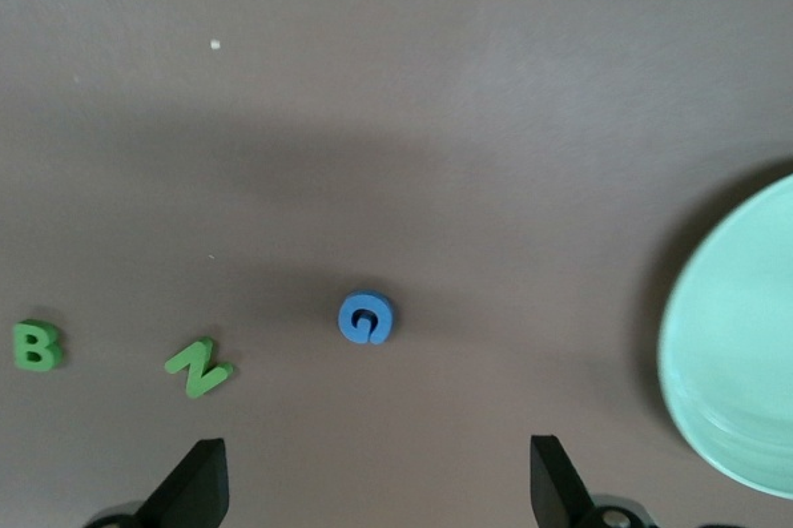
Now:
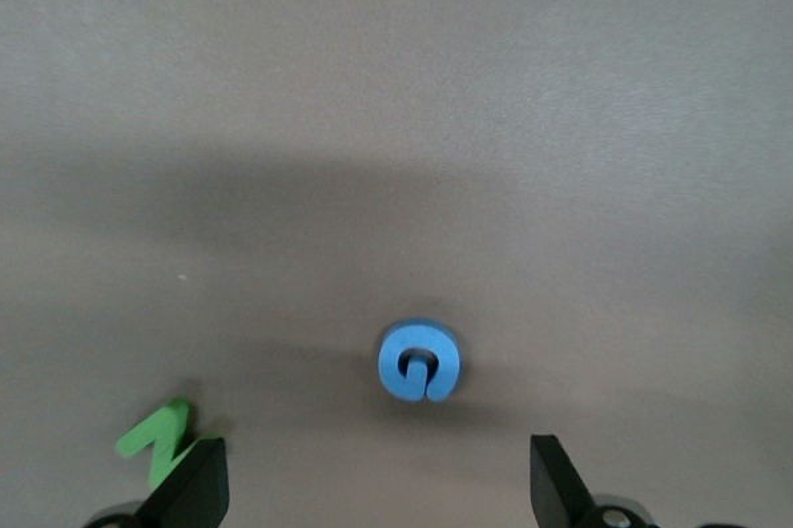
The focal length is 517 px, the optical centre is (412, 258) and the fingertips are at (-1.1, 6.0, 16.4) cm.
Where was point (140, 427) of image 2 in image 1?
[180, 355]
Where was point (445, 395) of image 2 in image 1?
[382, 341]
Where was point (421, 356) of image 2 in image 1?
[367, 314]
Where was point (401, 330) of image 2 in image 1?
[353, 297]
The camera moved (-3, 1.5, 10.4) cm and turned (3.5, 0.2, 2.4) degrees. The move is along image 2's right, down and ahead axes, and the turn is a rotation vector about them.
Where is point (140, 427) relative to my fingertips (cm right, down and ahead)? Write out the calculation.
In image 1: (180, 355)
Lens distortion: small
Without the rotation = (180, 355) rotated by (-3.5, -0.2, -2.4) degrees = (180, 398)
Shift in x = 180 - 140 = 40 px
Pixels from centre = 180 - 412 = -232 px
Depth = (focal length · move right - pixels from centre · move ahead) / shift = (517 · (-3) - (-232) · 10.4) / 40 = (-1551 - (-2412.8)) / 40 = 861.8 / 40 = 21.5 cm
Right of the camera ≈ -11.5 cm
Down from the camera ≈ 7.1 cm
From the fingertips = (right, down, depth) - fingertips = (-11.5, 7.1, 21.5) - (-1.1, 6.0, 16.4) = (-10.4, 1.1, 5.1) cm
If I closed now, would that point be between the fingertips? no
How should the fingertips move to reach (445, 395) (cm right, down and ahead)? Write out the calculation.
In image 1: (382, 341)
Lens distortion: small
Without the rotation = (382, 341) rotated by (-3.5, -0.2, -2.4) degrees = (384, 375)
Shift in x = 384 - 445 = -61 px
Pixels from centre = 384 - 412 = -28 px
Depth = (focal length · move right - pixels from centre · move ahead) / shift = (517 · (-3) - (-28) · 10.4) / (-61) = (-1551 - (-291.2)) / (-61) = -1259.8 / (-61) = 20.7 cm
Right of the camera = (x - centre x) · depth / focal length = (445 - 412) · 20.7 / 517 = 1.3 cm
Down from the camera = (y - centre y) · depth / focal length = (395 - 258) · 20.7 / 517 = 5.5 cm
From the fingertips = (right, down, depth) - fingertips = (1.3, 5.5, 20.7) - (-1.1, 6.0, 16.4) = (2.4, -0.5, 4.3) cm
If I closed now, would that point be between the fingertips? no
